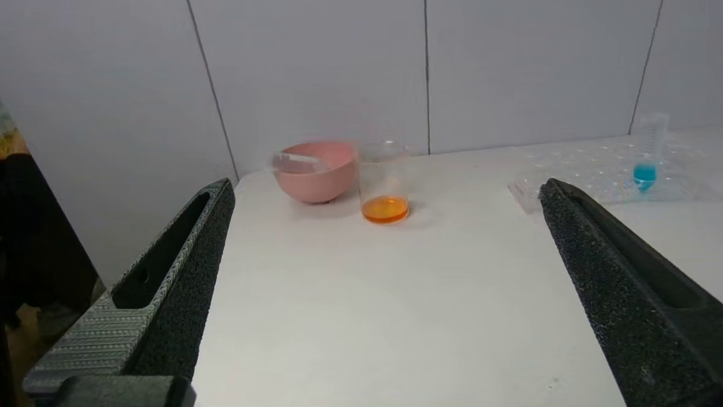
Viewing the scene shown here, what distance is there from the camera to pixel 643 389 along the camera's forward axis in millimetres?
76

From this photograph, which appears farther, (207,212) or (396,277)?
(396,277)

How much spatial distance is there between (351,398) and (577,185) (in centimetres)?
49.0

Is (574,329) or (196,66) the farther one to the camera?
(196,66)

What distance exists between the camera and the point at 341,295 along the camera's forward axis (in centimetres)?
46.2

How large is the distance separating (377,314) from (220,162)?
52.7 centimetres

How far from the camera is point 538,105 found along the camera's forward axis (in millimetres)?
742

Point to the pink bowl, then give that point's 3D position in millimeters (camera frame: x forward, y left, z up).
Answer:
[318,178], at (595, 67, 38)

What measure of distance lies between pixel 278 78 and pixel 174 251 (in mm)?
674

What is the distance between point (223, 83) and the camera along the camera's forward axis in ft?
2.342

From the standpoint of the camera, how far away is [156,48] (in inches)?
26.66

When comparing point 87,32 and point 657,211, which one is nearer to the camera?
point 657,211

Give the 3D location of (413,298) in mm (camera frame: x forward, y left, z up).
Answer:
(444, -60, -109)

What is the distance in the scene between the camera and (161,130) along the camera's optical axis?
2.488 feet

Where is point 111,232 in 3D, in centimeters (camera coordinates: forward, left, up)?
(88.8, 58.3, -6.8)

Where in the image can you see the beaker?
[385,185]

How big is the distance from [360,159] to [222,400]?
37.7 centimetres

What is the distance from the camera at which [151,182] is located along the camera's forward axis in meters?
0.820

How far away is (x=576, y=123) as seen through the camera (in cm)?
75.9
